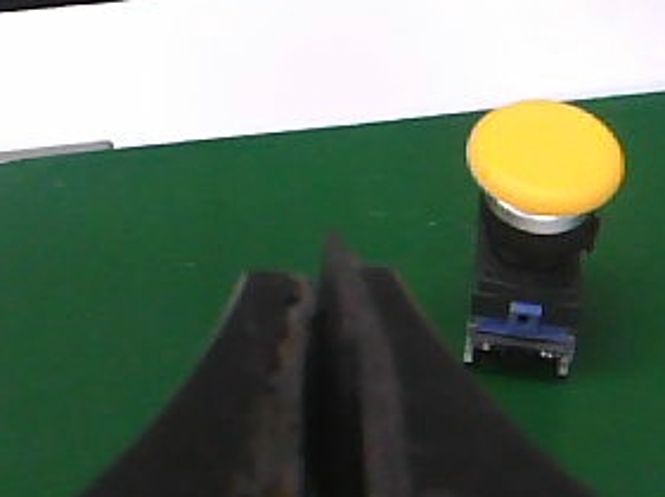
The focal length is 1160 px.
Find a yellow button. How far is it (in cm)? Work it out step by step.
Pixel: (540, 155)
Edges: (467, 157), (623, 157)
Size in pixels = 623 - 467 = 156 px
Actual size: about 4.0 cm
Distance = focal length * actual size / size in pixels = 1160 * 4.0 / 156 = 29.7 cm
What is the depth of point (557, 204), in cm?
29.3
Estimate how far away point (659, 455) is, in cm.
31.3
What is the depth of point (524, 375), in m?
0.33
